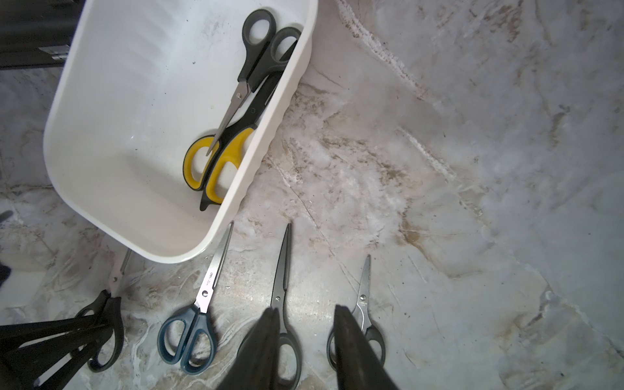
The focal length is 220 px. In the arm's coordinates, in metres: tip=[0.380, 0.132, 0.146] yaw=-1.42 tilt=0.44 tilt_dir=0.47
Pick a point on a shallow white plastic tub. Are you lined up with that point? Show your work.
Shallow white plastic tub: at (157, 58)
Going straight down, the gripper lands at: (327, 240)
Offset right in the image ~ -0.174 m
Offset up in the image ~ 0.172 m
Image right, in the arm's axes = (cos(yaw), sin(yaw)) = (cos(-1.42), sin(-1.42)) = (0.150, -0.989)
Image up, in the arm's axes = (-sin(yaw), cos(yaw)) = (0.989, 0.150)
Move = offset right * image right + offset up * image up = -0.174 * (0.150, -0.989) + 0.172 * (0.989, 0.150) = (0.144, 0.198) m
New position = tip + move = (0.380, 0.132) + (0.144, 0.198) = (0.524, 0.330) m
Distance to move = sqrt(0.144**2 + 0.198**2) = 0.245 m
Lined up (within 0.02 m)? 0.245 >= 0.02, so no
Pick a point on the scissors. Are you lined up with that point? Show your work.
Scissors: at (196, 317)
Going straight down, the gripper lands at: (327, 240)
Offset right in the image ~ -0.147 m
Offset up in the image ~ -0.086 m
Image right, in the arm's axes = (cos(yaw), sin(yaw)) = (cos(-1.42), sin(-1.42)) = (0.150, -0.989)
Image up, in the arm's axes = (-sin(yaw), cos(yaw)) = (0.989, 0.150)
Move = offset right * image right + offset up * image up = -0.147 * (0.150, -0.989) + (-0.086) * (0.989, 0.150) = (-0.107, 0.132) m
New position = tip + move = (0.380, 0.132) + (-0.107, 0.132) = (0.273, 0.264) m
Distance to move = sqrt((-0.107)**2 + 0.132**2) = 0.170 m
Lined up (within 0.02 m)? 0.170 >= 0.02, so no
